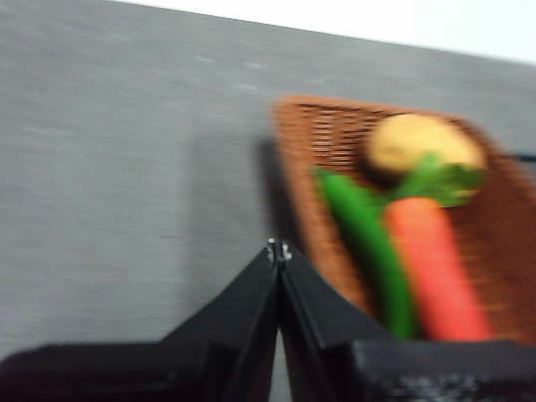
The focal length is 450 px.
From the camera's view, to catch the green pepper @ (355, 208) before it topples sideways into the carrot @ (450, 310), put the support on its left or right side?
right

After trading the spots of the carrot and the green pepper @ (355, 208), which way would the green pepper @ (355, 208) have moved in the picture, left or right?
right

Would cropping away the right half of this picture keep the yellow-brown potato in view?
no

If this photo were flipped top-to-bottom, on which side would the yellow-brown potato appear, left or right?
right

